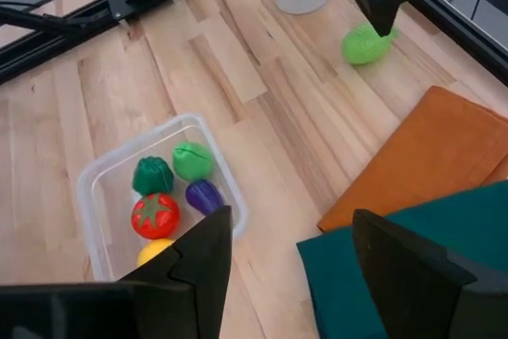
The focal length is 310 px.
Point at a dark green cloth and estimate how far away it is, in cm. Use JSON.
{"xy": [488, 221], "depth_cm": 30.4}
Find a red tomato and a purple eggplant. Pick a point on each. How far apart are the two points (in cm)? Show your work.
Red tomato: pixel (154, 219), depth ≈ 34.8 cm
Purple eggplant: pixel (203, 197), depth ≈ 36.1 cm
Offset in the image plane ≈ 5.7 cm
Depth offset = 36.1 - 34.8 = 1.3 cm
Distance = √(offset in the image plane² + depth offset²) = √(5.7² + 1.3²) = 5.8 cm
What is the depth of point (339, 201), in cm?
35.2
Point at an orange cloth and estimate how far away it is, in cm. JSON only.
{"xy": [449, 152], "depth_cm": 35.0}
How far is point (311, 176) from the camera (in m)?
0.38
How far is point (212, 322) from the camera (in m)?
0.08
